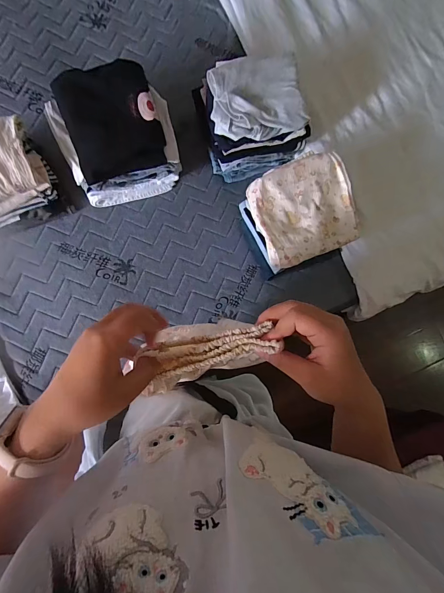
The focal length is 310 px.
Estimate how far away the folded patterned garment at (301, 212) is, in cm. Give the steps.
Edges: (255, 227), (351, 190)
Actual size ≈ 24.7 cm
Size in the image = √((351 − 255)² + (227 − 190)²) = 103 px
Depth = focal length × actual size ÷ size in the image = 310 × 24.7 ÷ 103 = 74.3 cm
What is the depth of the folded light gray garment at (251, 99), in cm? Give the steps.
Edges: (210, 117), (309, 117)
Actual size ≈ 23.7 cm
Size in the image = 309 − 210 = 99 px
Depth = focal length × actual size ÷ size in the image = 310 × 23.7 ÷ 99 = 74.2 cm
